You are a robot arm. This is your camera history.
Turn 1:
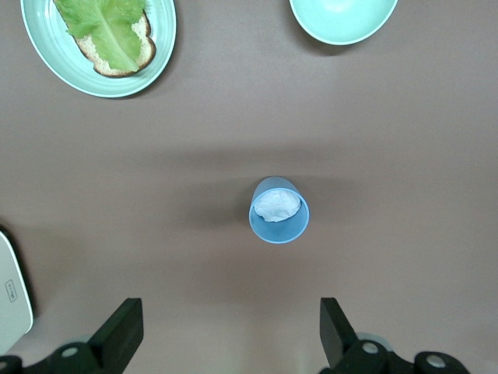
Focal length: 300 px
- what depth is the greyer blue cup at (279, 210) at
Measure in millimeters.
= 448
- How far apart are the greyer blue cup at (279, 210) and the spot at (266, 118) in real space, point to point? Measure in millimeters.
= 140
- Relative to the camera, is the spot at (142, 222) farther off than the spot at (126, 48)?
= Yes
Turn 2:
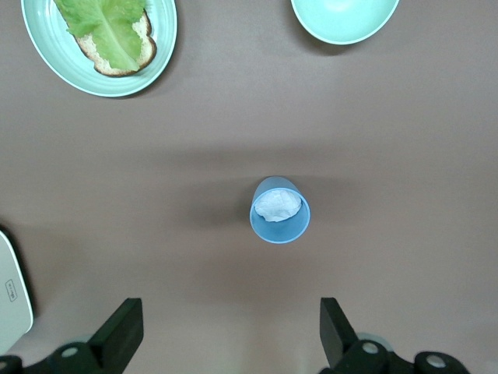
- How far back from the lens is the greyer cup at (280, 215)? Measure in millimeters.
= 452
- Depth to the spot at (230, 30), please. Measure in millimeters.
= 419
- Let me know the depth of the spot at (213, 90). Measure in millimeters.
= 443
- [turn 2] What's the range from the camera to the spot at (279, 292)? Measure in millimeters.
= 550
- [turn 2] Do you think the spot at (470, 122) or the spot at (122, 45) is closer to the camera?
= spot at (122, 45)
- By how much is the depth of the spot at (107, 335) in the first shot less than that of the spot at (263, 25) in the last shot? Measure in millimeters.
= 302
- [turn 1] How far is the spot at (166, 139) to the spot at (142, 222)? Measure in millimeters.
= 148
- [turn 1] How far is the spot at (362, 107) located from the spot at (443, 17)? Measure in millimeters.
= 156
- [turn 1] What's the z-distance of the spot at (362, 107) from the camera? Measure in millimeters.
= 452
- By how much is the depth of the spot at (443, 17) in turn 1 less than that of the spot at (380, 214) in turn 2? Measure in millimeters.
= 88
